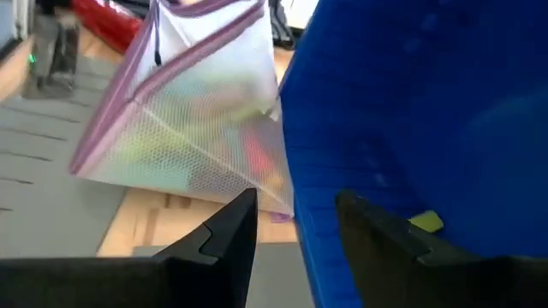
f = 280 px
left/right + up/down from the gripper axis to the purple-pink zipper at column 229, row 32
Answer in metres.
Move the gripper 0.054 m left and 0.072 m up.
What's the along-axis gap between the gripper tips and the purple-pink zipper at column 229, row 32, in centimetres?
19.5 cm.
